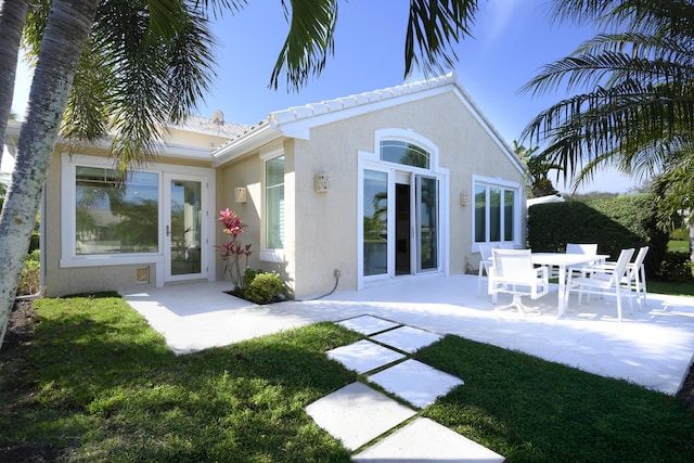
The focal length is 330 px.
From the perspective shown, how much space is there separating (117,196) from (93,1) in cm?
773

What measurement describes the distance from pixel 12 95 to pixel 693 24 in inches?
284

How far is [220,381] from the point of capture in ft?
12.0

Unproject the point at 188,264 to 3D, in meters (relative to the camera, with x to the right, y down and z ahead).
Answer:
(-4.87, 1.00, 10.21)

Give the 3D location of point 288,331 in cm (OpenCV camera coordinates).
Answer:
(-93, 159, 531)

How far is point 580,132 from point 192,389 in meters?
5.74

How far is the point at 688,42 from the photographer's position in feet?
14.1

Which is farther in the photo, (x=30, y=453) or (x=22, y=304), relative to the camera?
(x=22, y=304)

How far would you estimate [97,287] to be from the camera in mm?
8711

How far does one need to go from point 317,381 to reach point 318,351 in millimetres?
819

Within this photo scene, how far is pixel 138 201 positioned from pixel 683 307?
13.5 m

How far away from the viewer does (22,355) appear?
4480 mm

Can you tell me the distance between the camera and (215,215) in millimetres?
10641

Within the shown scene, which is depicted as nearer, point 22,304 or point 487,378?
point 487,378

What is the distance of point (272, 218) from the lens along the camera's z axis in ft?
28.7

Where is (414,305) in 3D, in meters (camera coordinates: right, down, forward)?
(1.47, 1.60, 7.23)

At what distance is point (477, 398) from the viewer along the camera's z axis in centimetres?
327

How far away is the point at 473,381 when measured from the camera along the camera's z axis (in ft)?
11.9

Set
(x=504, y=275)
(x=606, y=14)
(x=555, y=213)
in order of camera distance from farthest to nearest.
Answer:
(x=555, y=213) → (x=504, y=275) → (x=606, y=14)

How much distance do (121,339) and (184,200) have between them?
596 cm

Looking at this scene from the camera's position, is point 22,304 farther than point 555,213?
No

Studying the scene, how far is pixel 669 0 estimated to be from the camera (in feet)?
12.9

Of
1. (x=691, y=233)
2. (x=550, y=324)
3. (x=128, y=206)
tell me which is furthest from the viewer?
(x=691, y=233)
